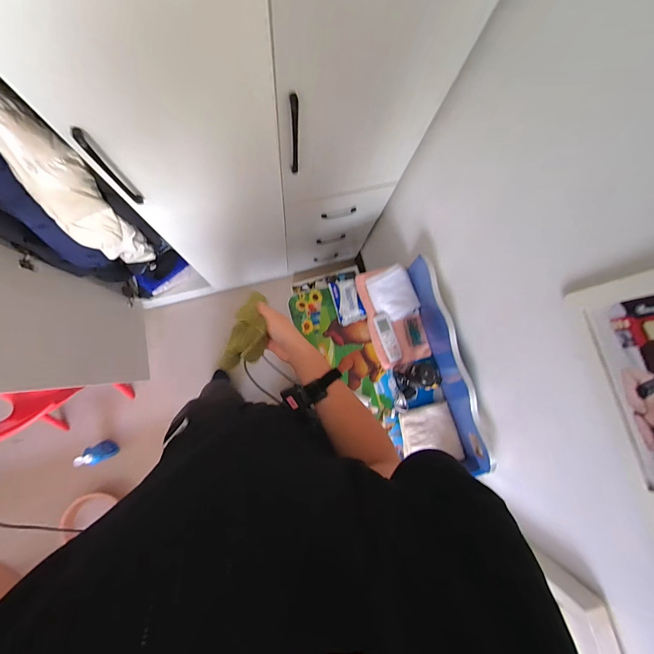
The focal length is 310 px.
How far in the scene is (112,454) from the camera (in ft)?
4.564

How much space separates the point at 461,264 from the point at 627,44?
46.1 cm

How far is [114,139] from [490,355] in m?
0.934

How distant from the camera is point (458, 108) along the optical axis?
765 mm

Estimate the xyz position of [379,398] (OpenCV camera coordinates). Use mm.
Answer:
(175, 236, 1036)

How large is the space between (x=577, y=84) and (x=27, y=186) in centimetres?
107.6

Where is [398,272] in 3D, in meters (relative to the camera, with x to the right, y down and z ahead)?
(0.233, -0.179, 1.017)

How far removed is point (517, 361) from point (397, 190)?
2.010 ft

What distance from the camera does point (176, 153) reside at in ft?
2.131

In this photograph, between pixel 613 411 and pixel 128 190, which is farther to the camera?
pixel 128 190

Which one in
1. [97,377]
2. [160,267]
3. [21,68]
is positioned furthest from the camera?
[160,267]

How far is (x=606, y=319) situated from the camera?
48.0 cm

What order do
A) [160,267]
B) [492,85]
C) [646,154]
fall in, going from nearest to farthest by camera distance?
1. [646,154]
2. [492,85]
3. [160,267]

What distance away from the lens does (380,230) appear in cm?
123.5

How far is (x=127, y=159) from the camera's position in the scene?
0.627m

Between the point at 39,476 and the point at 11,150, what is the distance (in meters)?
1.319

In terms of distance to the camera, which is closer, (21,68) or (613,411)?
(21,68)

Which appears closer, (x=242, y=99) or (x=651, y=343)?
(x=651, y=343)

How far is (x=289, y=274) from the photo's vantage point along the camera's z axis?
4.904 ft

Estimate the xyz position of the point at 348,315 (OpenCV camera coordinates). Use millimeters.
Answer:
(71, -38, 1052)

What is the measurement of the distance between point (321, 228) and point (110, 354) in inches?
37.71

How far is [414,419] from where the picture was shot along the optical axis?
1.026 m

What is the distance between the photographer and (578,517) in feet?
2.152
